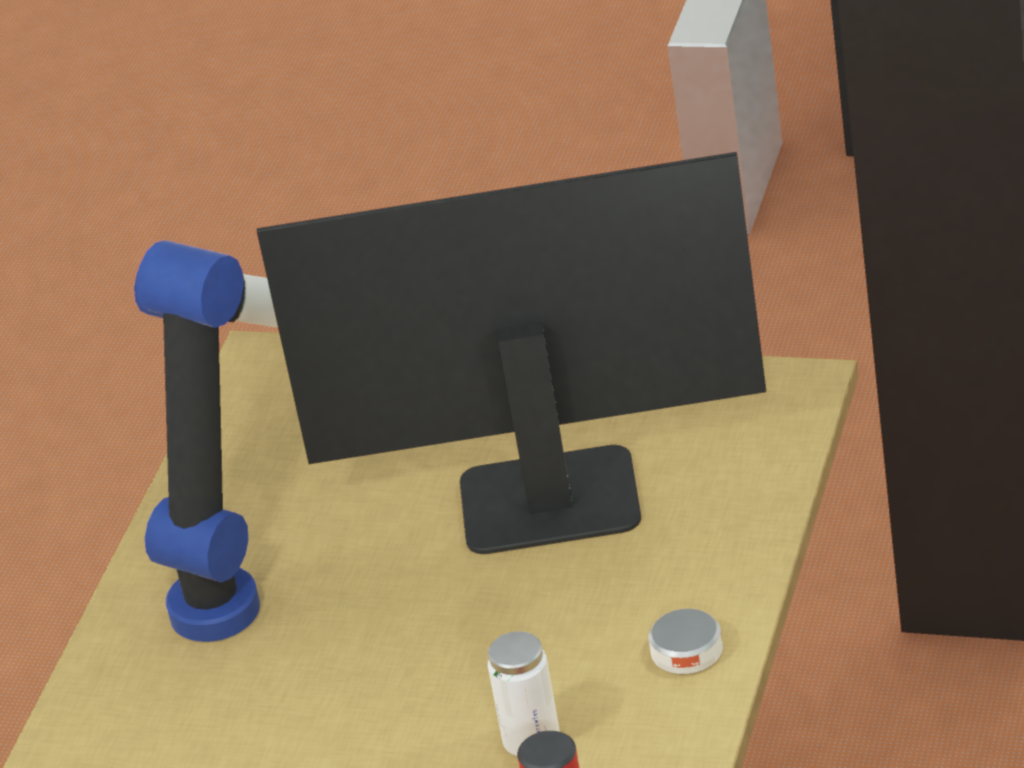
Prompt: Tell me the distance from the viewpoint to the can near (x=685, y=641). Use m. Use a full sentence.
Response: The z-distance from the camera to the can near (x=685, y=641) is 4.22 m.

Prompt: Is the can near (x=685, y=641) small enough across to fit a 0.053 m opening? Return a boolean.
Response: false

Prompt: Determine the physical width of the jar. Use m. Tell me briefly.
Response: Width-wise, the jar comes in at 0.07 m.

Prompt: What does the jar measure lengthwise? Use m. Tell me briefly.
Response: Measured end to end, the jar is approximately 0.12 m.

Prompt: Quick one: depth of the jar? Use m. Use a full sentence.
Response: As far as I can tell, the jar is 4.08 m from the camera.

